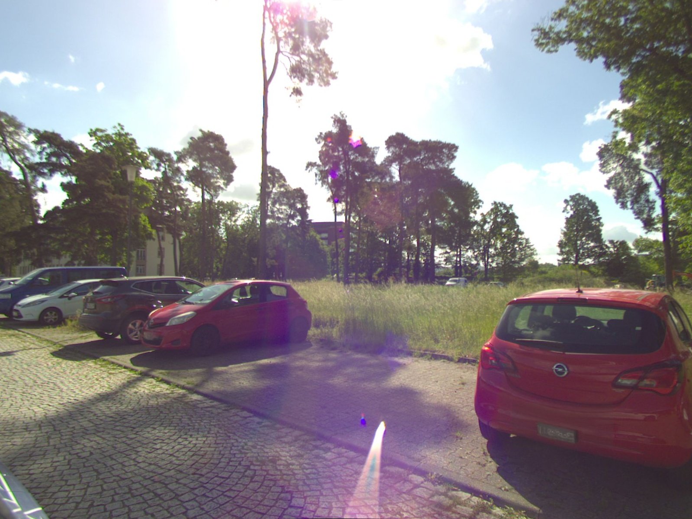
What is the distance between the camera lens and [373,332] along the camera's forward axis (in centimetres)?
1017

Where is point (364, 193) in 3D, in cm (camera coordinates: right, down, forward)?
(243, -830, 5641)

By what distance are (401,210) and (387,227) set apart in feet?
56.2

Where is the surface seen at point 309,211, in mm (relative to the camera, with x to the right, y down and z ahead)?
(-6566, -8265, 76762)

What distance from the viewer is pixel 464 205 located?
5271 centimetres

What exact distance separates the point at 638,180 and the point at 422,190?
2129 centimetres

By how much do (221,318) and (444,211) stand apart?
4766 centimetres

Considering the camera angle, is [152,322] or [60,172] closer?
[152,322]

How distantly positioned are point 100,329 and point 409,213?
4693 centimetres

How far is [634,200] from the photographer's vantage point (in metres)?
41.2

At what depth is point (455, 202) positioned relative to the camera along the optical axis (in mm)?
50064

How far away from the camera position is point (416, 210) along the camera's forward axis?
61981mm

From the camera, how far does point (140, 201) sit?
51.6m

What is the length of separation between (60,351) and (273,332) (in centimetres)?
505

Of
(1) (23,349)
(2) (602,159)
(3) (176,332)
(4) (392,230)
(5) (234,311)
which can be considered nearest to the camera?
(3) (176,332)

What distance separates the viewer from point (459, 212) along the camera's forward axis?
54968mm

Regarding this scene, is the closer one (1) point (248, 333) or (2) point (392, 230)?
(1) point (248, 333)

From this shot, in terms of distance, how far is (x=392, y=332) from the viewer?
984cm

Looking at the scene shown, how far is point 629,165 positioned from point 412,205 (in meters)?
22.5

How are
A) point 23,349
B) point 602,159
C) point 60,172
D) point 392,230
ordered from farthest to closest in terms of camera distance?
1. point 392,230
2. point 602,159
3. point 60,172
4. point 23,349

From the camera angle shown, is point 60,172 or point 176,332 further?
point 60,172

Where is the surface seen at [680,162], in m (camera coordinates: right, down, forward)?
(18.17, -5.14, 23.69)

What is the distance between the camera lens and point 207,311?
8.68 m
